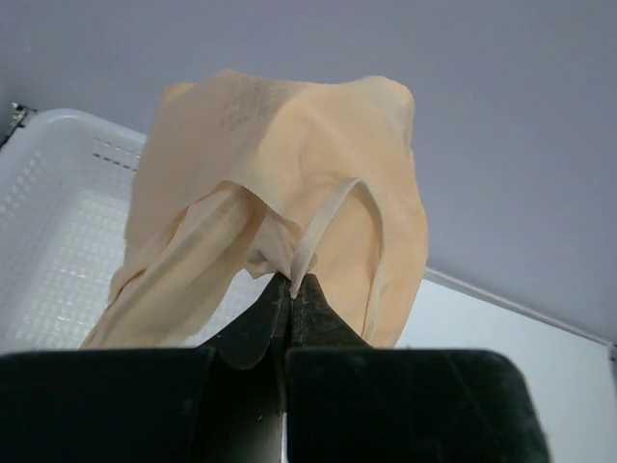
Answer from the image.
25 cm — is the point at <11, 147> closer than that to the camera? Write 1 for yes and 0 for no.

0

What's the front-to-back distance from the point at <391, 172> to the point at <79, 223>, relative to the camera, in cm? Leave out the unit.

26.8

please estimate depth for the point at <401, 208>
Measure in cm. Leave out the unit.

17.4

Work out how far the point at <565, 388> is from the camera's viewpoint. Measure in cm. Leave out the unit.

70.1

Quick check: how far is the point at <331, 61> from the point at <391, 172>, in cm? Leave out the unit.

17.8

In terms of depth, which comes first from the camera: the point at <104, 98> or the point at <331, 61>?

point at <331, 61>

